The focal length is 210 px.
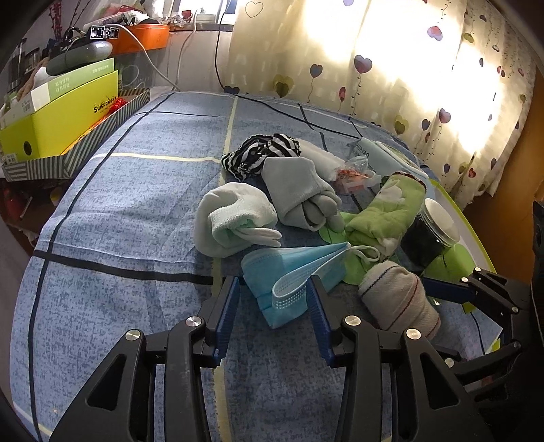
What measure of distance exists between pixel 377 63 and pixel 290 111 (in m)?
0.377

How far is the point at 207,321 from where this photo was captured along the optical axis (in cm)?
7.9

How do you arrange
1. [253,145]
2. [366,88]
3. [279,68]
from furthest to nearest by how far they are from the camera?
1. [366,88]
2. [279,68]
3. [253,145]

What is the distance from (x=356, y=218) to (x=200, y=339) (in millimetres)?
177

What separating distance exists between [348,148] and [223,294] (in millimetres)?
371

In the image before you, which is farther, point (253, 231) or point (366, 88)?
point (366, 88)

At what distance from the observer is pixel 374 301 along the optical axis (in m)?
0.138

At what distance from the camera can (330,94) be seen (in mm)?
518

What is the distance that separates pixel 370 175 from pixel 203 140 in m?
0.232

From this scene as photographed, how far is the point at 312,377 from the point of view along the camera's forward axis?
0.367 ft

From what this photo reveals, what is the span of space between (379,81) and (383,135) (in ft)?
0.644

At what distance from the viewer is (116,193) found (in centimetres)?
16.7

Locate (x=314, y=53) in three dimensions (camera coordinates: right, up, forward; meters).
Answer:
(0.121, 0.481, 0.416)

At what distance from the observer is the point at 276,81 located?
1.604ft

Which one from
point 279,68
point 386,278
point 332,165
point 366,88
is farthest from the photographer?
point 366,88

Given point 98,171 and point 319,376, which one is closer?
point 319,376

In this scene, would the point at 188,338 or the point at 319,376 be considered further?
the point at 319,376

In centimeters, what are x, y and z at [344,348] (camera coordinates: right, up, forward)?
(2.8, -4.5, 6.6)

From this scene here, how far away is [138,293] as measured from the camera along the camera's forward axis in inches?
4.76

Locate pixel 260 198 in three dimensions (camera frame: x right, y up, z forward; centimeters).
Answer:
(-0.7, 2.3, 15.7)

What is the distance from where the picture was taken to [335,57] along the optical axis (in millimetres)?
432

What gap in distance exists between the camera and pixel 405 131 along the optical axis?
23.77 inches

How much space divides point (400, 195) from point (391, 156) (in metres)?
0.100
